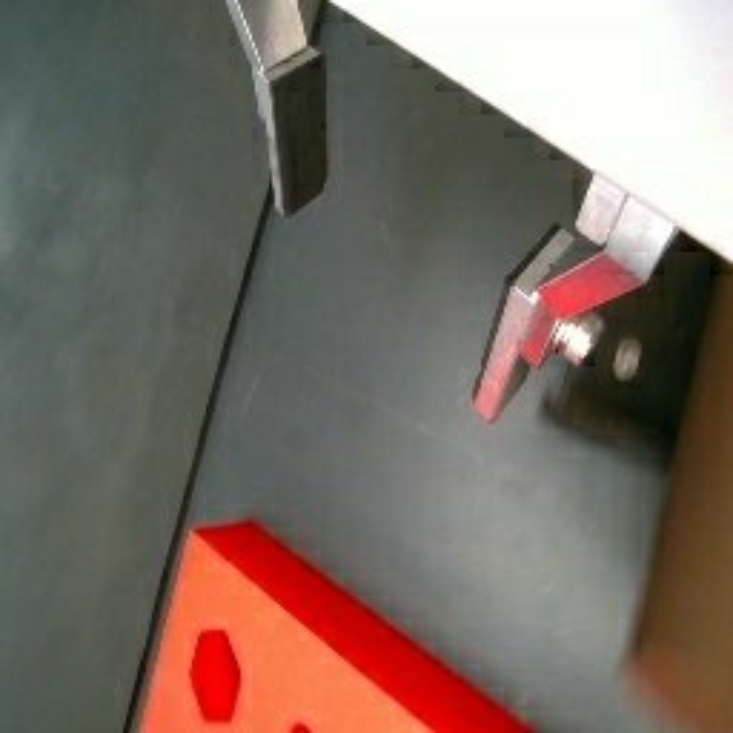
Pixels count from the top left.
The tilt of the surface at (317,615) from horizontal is 89 deg.
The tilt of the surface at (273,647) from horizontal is 0 deg.
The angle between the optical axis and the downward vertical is 27 deg.
